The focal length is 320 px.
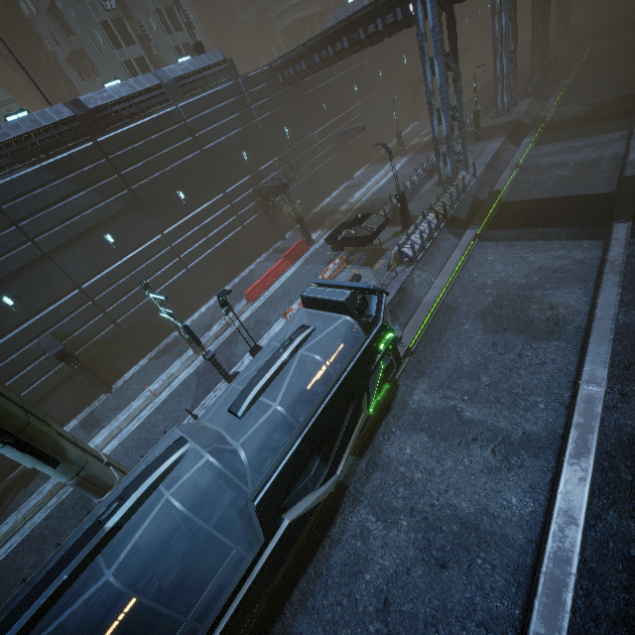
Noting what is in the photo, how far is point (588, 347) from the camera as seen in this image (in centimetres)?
1110

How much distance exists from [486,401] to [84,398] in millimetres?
22378

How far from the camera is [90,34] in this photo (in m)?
29.5

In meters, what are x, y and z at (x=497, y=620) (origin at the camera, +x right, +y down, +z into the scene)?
(4.34, 7.31, 7.65)

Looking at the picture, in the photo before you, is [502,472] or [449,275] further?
[449,275]

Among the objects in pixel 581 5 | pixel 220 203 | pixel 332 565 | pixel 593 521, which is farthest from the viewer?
pixel 581 5

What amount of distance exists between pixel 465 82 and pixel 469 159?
36.1 metres

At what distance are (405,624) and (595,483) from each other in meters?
6.42

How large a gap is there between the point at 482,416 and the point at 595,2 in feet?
302

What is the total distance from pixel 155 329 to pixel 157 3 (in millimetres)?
33642

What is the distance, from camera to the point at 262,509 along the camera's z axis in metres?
7.67

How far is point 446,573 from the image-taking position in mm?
8617

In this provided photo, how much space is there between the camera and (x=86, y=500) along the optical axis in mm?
14023

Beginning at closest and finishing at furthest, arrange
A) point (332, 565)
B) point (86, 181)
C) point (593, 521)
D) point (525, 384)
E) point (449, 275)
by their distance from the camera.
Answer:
point (593, 521)
point (332, 565)
point (525, 384)
point (449, 275)
point (86, 181)

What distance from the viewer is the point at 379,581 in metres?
9.02

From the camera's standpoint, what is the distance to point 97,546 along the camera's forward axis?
6.04m

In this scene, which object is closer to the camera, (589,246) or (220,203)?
(589,246)

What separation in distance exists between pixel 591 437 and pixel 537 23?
51.6 m

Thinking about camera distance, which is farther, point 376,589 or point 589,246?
point 589,246

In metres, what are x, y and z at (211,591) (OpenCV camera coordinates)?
(-2.38, 6.17, 7.14)

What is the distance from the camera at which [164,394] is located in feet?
58.5

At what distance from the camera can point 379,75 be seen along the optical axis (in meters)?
37.0

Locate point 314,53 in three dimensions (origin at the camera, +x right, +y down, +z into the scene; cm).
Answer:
(-26, -1965, 2359)
